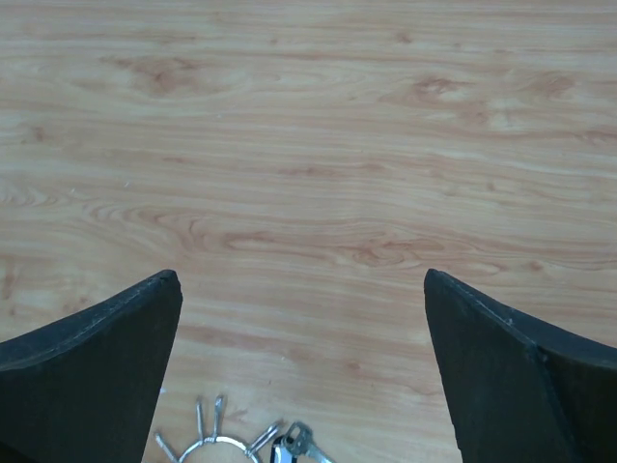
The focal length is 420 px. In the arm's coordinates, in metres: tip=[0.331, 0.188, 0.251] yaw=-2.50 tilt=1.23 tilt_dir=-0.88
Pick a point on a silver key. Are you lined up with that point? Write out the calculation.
Silver key: at (299, 444)
Where the gripper would land, going straight down: (335, 340)
Gap right in the picture ~ -0.032 m
Gap up in the picture ~ -0.085 m
Picture right, in the arm's axes = (cos(yaw), sin(yaw)) = (cos(-2.50), sin(-2.50)) = (-0.801, -0.598)
Picture up, in the arm's axes = (-sin(yaw), cos(yaw)) = (0.598, -0.801)
Move = gap right * picture right + gap up * picture up = -0.032 * (-0.801, -0.598) + (-0.085) * (0.598, -0.801) = (-0.025, 0.087) m
Goal = tip + move = (0.331, 0.188) + (-0.025, 0.087) = (0.306, 0.275) m
Distance to move = sqrt((-0.025)**2 + 0.087**2) = 0.091 m
Lined up (within 0.02 m)? 0.091 >= 0.02, so no
